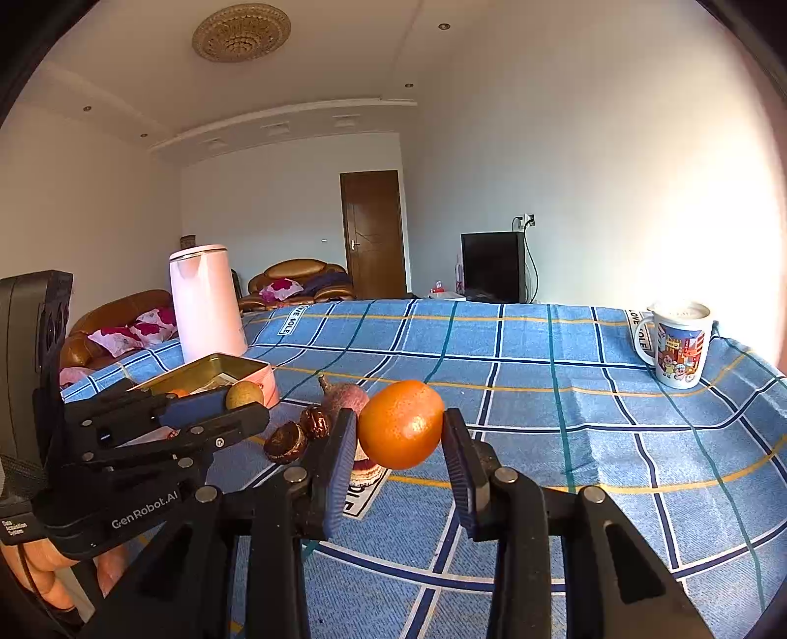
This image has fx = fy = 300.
Prompt: Would the camera flash's light be stronger by the time it reached the television than at the orange at (400, 424)?
Response: no

Prompt: With two side-by-side cameras at this spot, which would have the smaller pixel offset between views: the television or the orange at (400, 424)?
Response: the television

